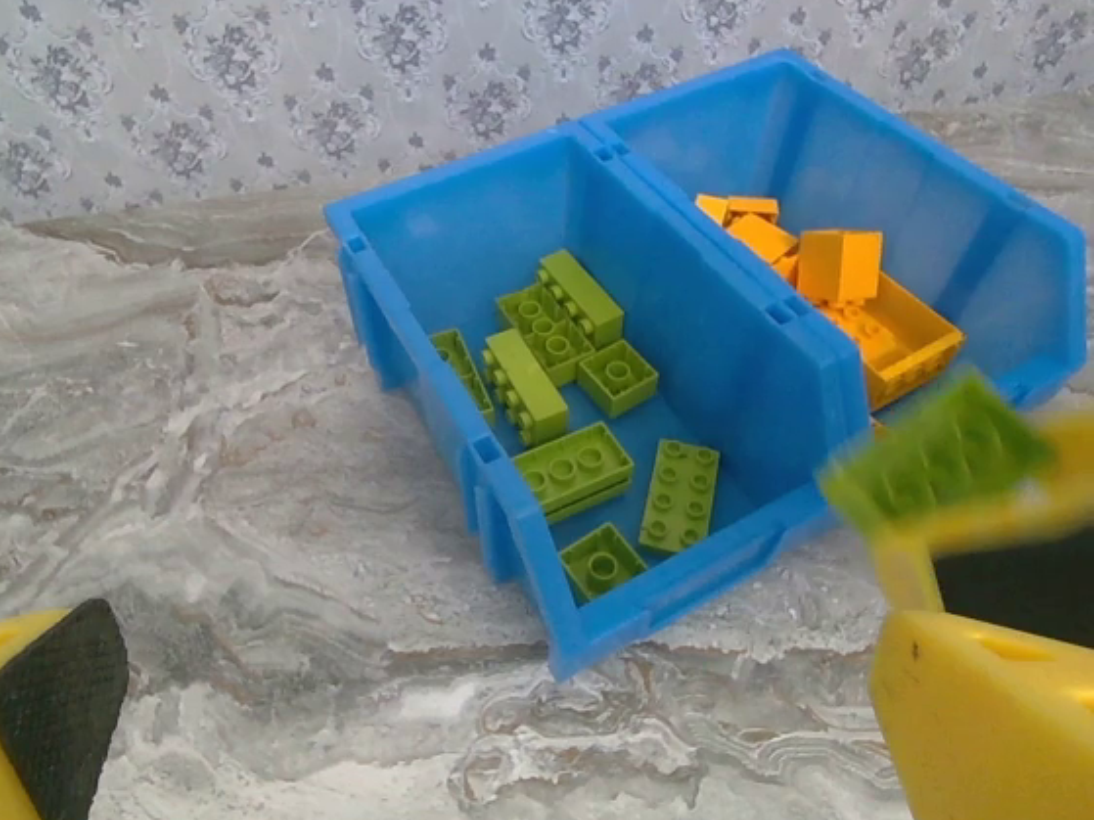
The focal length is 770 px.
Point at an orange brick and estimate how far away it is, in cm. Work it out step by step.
Location: (840, 261)
Edge pixels: (839, 231), (839, 302)
Apparent size = 302 - 231 = 71 px
Actual size ~ 4.0 cm
Depth = focal length * actual size / apparent size = 770 * 4.0 / 71 = 43.4 cm
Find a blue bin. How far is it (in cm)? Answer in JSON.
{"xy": [770, 128], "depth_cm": 48.1}
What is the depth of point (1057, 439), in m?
0.193
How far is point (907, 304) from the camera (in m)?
0.434
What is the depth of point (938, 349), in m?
0.408
